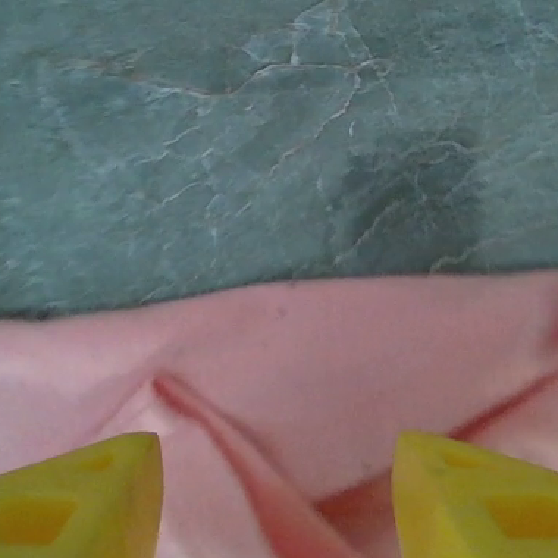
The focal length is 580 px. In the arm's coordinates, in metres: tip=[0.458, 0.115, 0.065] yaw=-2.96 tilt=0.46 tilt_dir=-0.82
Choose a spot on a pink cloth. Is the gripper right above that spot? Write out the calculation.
Pink cloth: pixel (276, 392)
Spot straight below the gripper: (320, 384)
Gap right in the picture ≈ -0.011 m
Gap up in the picture ≈ -0.003 m
Picture right, in the arm's axes = (cos(yaw), sin(yaw)) = (cos(-2.96), sin(-2.96)) = (-0.984, -0.181)
Picture up, in the arm's axes = (-sin(yaw), cos(yaw)) = (0.181, -0.984)
Move = gap right · picture right + gap up · picture up = -0.011 · (-0.984, -0.181) + (-0.003) · (0.181, -0.984) = (0.010, 0.005) m
Goal = tip + move = (0.458, 0.115) + (0.010, 0.005) = (0.468, 0.120) m
Distance to move = √(0.010² + 0.005²) = 0.011 m
Lined up (within 0.02 m)? 0.011 < 0.02, so yes
